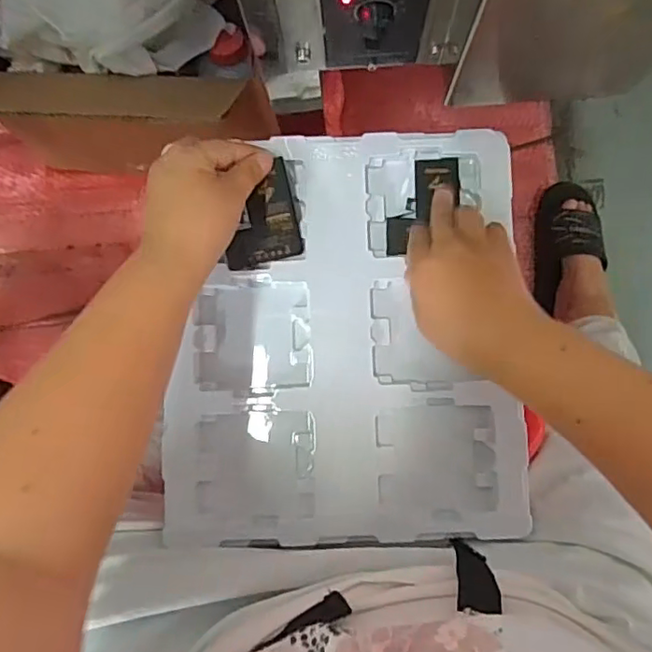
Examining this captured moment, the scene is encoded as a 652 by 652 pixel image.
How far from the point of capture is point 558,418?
0.317 meters

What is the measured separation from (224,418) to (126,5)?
0.477 metres

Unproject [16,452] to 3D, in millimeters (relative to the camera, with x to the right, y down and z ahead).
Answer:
(-131, 53, 253)

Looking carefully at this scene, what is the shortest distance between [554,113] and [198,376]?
815 mm

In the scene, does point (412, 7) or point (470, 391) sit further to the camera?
point (470, 391)

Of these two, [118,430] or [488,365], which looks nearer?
[118,430]

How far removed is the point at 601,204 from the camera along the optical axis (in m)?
0.952

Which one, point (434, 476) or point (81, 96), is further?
point (81, 96)

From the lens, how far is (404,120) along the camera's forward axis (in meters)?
0.935

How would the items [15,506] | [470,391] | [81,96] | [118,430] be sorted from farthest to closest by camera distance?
[81,96]
[470,391]
[118,430]
[15,506]

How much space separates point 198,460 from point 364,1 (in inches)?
13.36

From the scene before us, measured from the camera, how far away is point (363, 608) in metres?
0.324

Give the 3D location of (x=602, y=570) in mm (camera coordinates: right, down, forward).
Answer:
(200, 177, 420)

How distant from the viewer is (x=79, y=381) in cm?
27.9

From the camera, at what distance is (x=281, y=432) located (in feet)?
1.504

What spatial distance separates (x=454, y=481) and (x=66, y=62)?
0.645m

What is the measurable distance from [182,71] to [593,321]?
0.598 meters

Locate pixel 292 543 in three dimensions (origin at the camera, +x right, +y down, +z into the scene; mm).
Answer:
(-25, 164, 448)

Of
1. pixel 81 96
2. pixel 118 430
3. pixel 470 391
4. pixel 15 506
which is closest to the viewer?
pixel 15 506

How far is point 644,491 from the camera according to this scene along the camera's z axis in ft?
0.956

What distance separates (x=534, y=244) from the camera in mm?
932

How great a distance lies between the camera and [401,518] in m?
0.449

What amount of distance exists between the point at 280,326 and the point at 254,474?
117 mm
